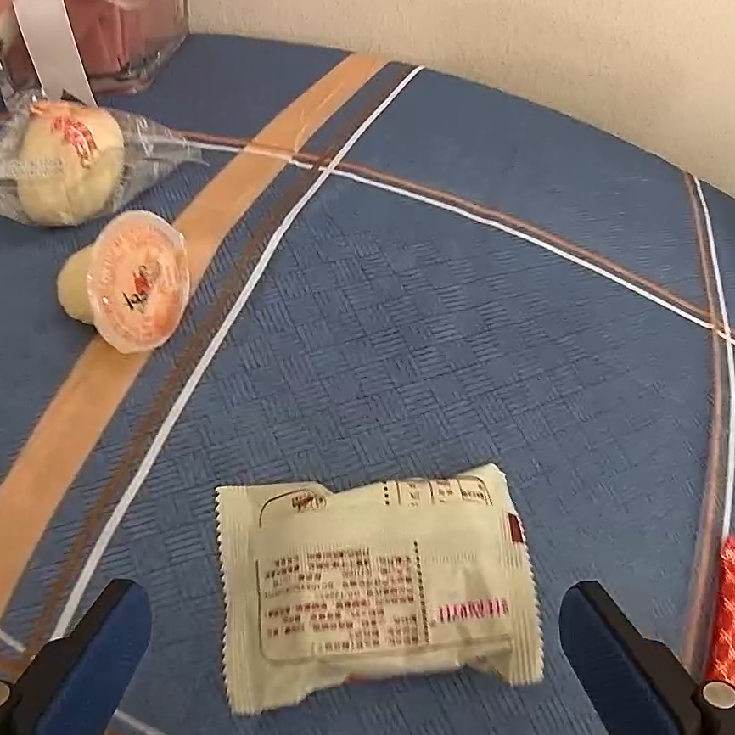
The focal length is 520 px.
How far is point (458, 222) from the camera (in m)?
0.206
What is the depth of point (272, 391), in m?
0.167
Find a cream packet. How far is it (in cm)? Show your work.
Location: (384, 579)
Edges: (368, 486), (384, 675)
Span in the image = √((384 - 368)² + (675 - 486)²) = 190 px
Actual span ≈ 5.0 cm
Depth = focal length × actual span / span in the image = 520 × 5.0 / 190 = 13.7 cm
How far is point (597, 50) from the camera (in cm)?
25.3
